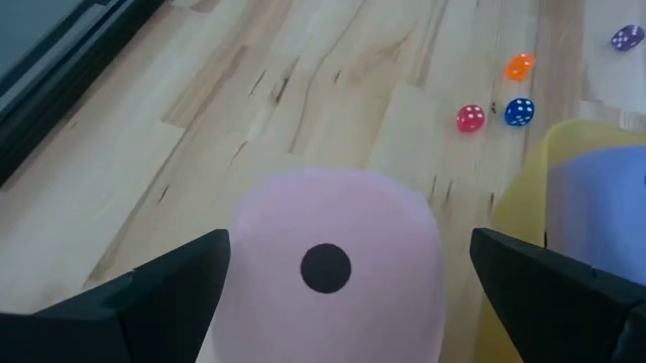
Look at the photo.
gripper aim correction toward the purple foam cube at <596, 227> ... right by 8.6cm, up by 0.2cm
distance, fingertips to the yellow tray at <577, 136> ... 12.1cm
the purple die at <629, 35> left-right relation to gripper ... right
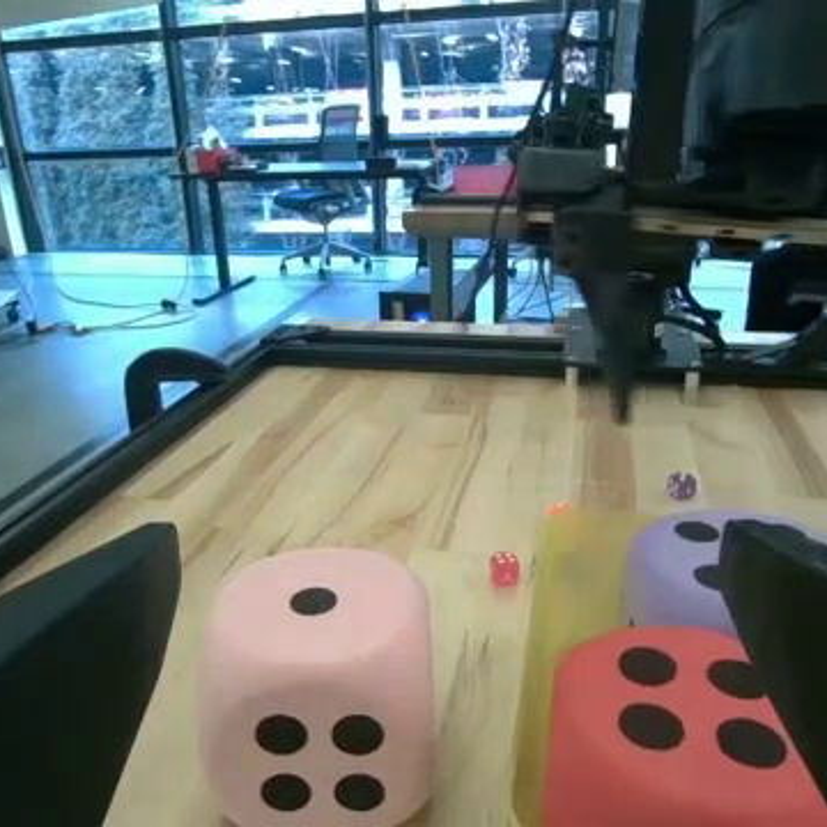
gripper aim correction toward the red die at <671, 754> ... right by 6.5cm, down by 9.7cm
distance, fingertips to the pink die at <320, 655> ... 15.5cm
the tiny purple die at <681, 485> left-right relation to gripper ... right
